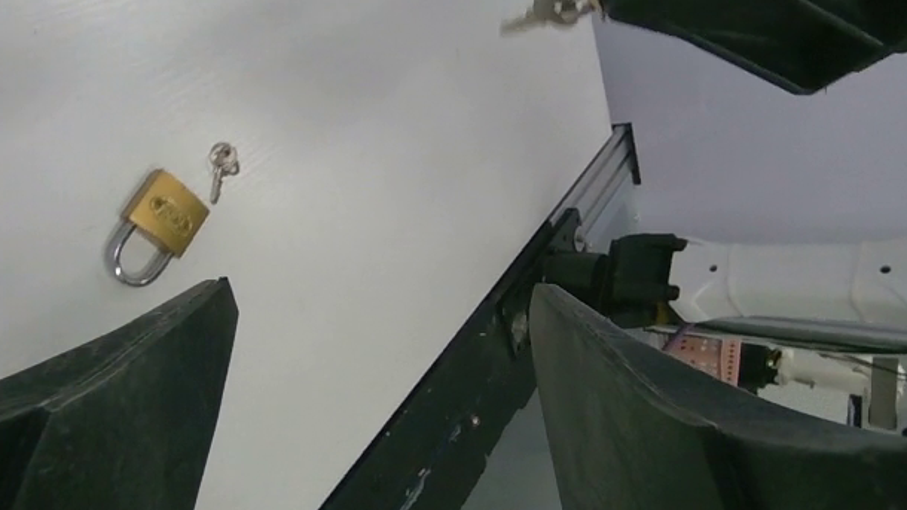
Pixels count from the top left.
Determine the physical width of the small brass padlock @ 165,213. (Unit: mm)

36 millimeters

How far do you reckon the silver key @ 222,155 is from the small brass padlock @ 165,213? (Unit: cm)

5.4 centimeters

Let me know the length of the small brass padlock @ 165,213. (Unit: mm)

57 millimeters

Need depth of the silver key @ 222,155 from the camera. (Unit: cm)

36.6 centimeters

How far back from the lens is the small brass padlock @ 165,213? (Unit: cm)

32.8 centimeters

